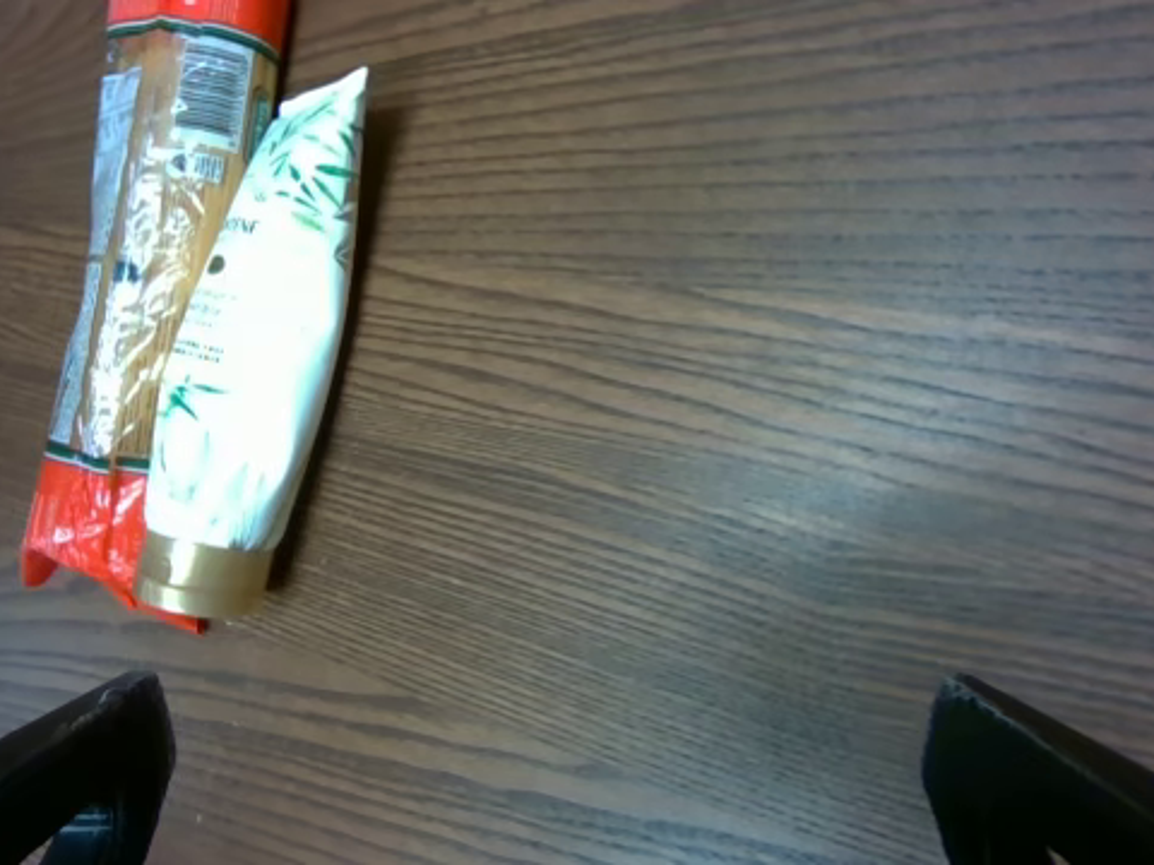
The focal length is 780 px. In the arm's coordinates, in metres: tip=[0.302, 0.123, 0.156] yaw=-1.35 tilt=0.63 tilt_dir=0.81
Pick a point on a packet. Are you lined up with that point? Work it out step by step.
Packet: pixel (143, 265)
Going straight down, the gripper lands at: (740, 580)
Error right in the image ≈ -0.229 m
Error up in the image ≈ 0.117 m
Image right, in the arm's axes = (cos(yaw), sin(yaw)) = (cos(-1.35), sin(-1.35)) = (0.219, -0.976)
Image up, in the arm's axes = (-sin(yaw), cos(yaw)) = (0.976, 0.219)
Move = error right × image right + error up × image up = -0.229 × (0.219, -0.976) + 0.117 × (0.976, 0.219) = (0.064, 0.249) m
New position = tip + move = (0.302, 0.123) + (0.064, 0.249) = (0.366, 0.372) m
Distance to move = √(0.064² + 0.249²) = 0.257 m
Lined up (within 0.02 m)? 0.257 ≥ 0.02, so no
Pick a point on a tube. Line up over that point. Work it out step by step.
Tube: pixel (251, 337)
Going straight down, the gripper lands at: (740, 580)
Error right in the image ≈ -0.174 m
Error up in the image ≈ 0.084 m
Image right, in the arm's axes = (cos(yaw), sin(yaw)) = (cos(-1.35), sin(-1.35)) = (0.219, -0.976)
Image up, in the arm's axes = (-sin(yaw), cos(yaw)) = (0.976, 0.219)
Move = error right × image right + error up × image up = -0.174 × (0.219, -0.976) + 0.084 × (0.976, 0.219) = (0.044, 0.188) m
New position = tip + move = (0.302, 0.123) + (0.044, 0.188) = (0.346, 0.311) m
Distance to move = √(0.044² + 0.188²) = 0.193 m
Lined up before moving (within 0.02 m)? 0.193 ≥ 0.02, so no
